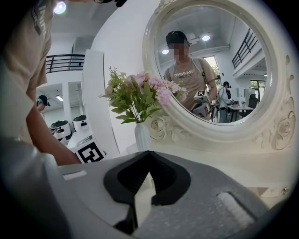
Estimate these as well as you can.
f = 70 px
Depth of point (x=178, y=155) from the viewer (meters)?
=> 0.226 m
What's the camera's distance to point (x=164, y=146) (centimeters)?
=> 29.4 cm
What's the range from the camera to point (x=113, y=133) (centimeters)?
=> 86.6 cm
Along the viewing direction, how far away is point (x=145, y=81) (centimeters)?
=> 18.6 cm
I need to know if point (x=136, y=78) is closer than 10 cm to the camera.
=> Nope
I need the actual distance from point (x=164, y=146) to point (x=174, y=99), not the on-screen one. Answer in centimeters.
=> 20.1 cm
